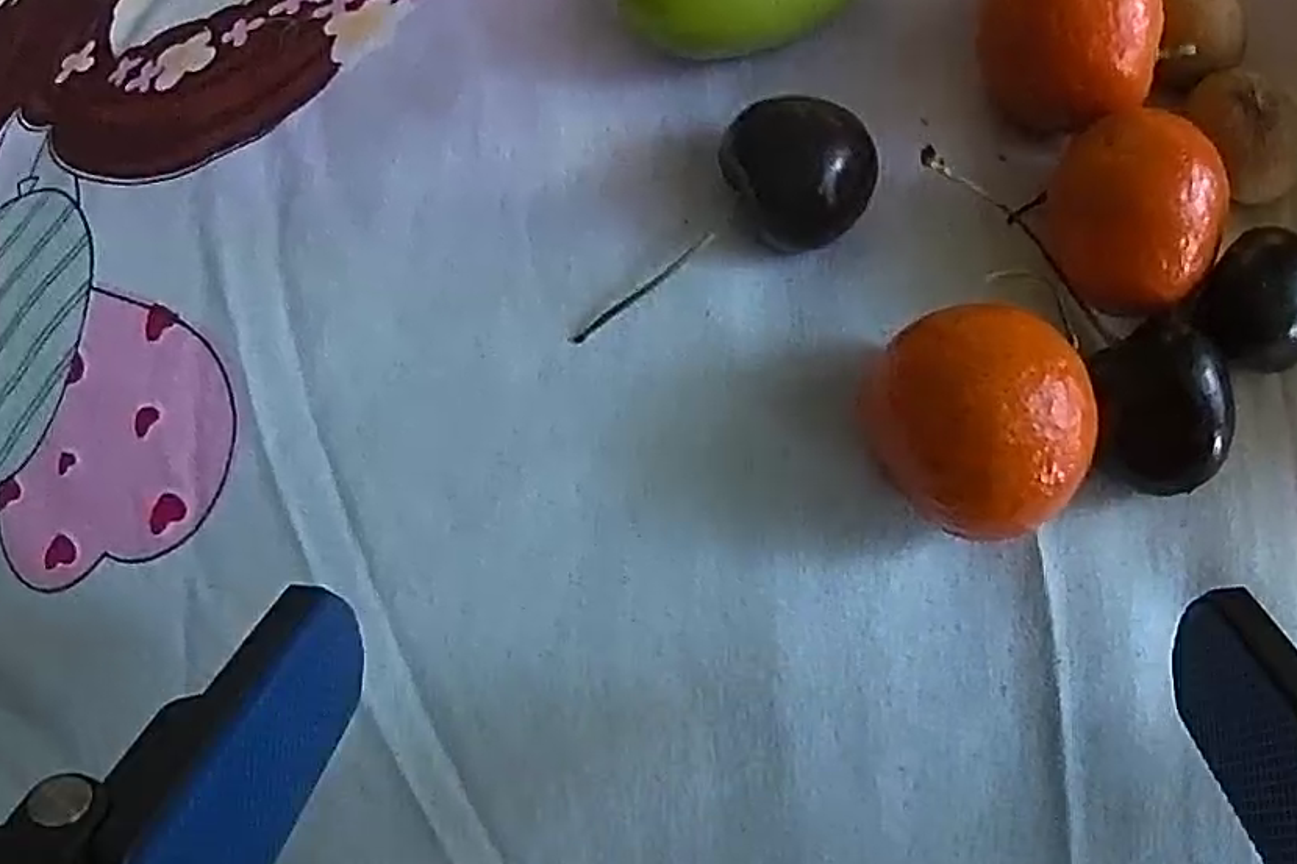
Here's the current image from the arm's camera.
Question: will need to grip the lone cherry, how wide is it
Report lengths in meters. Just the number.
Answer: 0.025

